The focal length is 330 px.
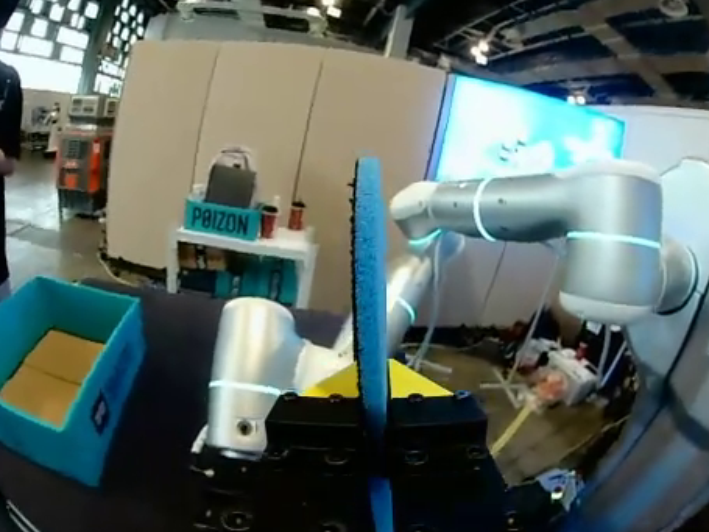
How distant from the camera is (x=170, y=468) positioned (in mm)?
385

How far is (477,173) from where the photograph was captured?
5.616ft

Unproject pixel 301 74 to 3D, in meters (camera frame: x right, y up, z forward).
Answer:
(-0.357, 1.203, 1.819)

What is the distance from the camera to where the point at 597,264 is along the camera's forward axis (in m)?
0.271

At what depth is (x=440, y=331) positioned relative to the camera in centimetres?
256.3

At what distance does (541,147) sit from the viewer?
4.938 ft

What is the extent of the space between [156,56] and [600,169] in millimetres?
2618

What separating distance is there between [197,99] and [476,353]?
278.4 cm

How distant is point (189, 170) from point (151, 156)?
34.5cm

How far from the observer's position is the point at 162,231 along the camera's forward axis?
213.2 centimetres

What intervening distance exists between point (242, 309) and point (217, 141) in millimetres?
1959

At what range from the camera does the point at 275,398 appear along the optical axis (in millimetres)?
342

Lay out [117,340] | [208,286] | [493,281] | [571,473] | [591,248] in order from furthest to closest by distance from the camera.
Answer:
1. [493,281]
2. [208,286]
3. [571,473]
4. [117,340]
5. [591,248]

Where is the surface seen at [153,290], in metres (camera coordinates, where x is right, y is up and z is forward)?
(-0.604, -0.087, 0.857)

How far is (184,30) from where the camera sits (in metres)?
6.307

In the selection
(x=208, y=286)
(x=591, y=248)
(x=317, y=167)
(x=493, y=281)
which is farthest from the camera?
(x=493, y=281)

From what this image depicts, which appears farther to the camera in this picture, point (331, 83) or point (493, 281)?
point (493, 281)

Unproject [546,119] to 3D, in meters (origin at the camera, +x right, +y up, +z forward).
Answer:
(1.035, 0.779, 1.436)

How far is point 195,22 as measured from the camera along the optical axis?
6275 millimetres

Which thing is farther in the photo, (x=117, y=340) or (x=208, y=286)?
(x=208, y=286)

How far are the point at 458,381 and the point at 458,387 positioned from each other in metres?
0.084

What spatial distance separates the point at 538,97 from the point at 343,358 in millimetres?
1750

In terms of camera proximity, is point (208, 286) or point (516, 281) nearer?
point (208, 286)
